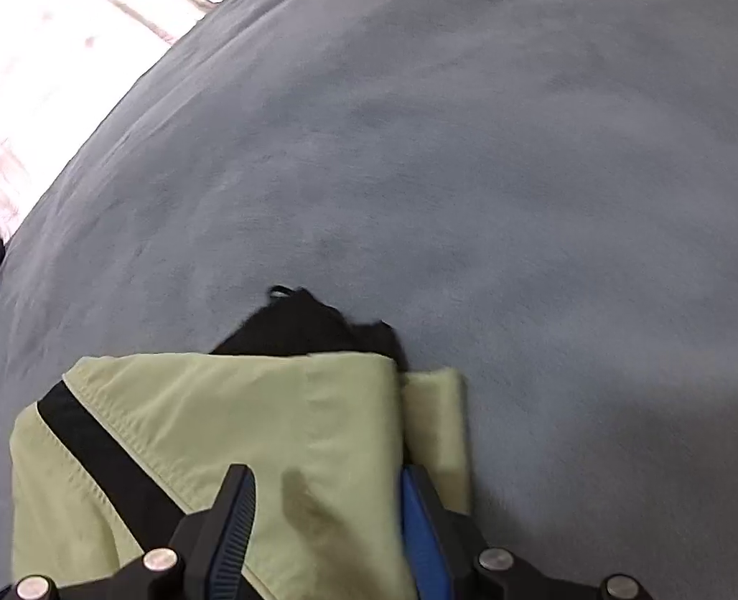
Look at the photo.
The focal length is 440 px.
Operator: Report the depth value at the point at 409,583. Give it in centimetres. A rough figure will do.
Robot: 10 cm.
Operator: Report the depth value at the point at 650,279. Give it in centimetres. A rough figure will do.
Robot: 11 cm.
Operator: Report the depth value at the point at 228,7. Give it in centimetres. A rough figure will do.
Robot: 58 cm.
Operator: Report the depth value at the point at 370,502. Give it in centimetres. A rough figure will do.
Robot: 11 cm.
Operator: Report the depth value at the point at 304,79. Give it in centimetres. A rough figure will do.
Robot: 28 cm.
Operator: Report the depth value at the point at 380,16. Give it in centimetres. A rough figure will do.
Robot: 27 cm.
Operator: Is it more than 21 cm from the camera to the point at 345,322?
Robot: No.
